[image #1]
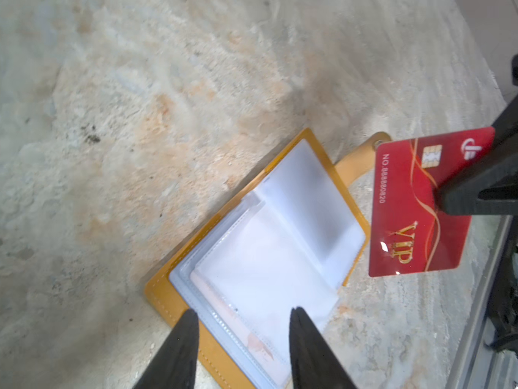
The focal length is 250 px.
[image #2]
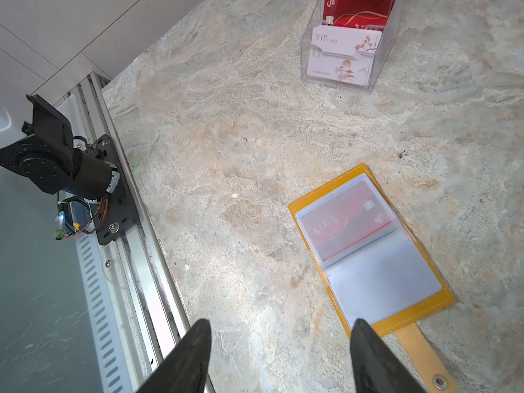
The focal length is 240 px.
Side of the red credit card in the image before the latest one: right.
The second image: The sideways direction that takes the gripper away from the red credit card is left.
